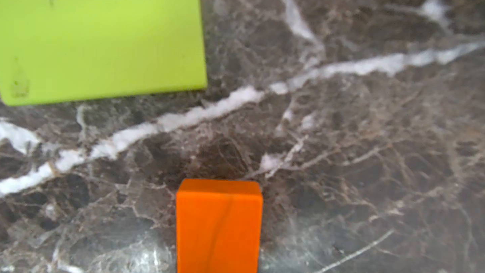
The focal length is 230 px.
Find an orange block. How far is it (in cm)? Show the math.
Location: (218, 207)
Opposite edges: (177, 271), (256, 271)
Apparent size = 256 - 177 = 79 px
Actual size ~ 2.7 cm
Distance from the camera = focal length * actual size / apparent size = 230 * 2.7 / 79 = 7.9 cm
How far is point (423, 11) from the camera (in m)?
0.07
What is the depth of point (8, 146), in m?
0.08
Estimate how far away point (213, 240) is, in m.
0.07
